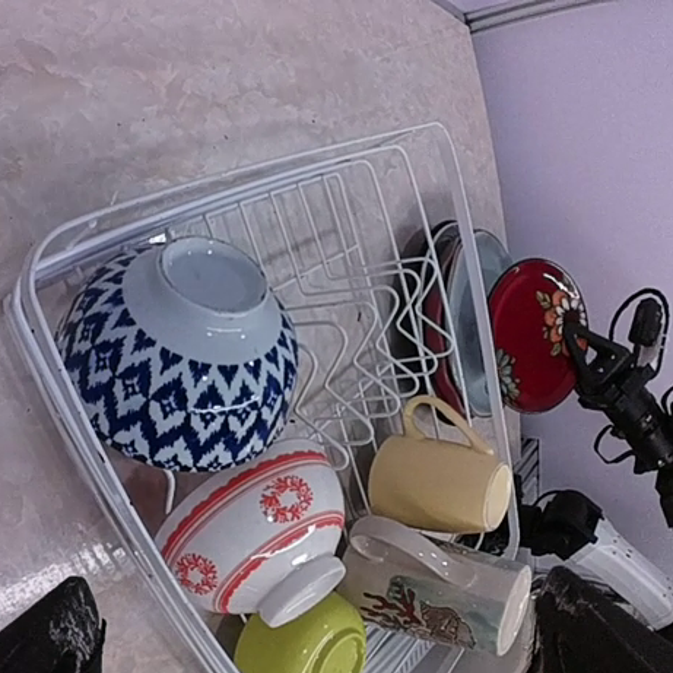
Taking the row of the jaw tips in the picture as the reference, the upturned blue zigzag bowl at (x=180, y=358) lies above it.
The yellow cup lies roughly 31 cm from the fingertips.
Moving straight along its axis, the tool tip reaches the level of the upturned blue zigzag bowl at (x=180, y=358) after 10 cm.
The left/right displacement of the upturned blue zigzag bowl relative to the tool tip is 5 cm left.
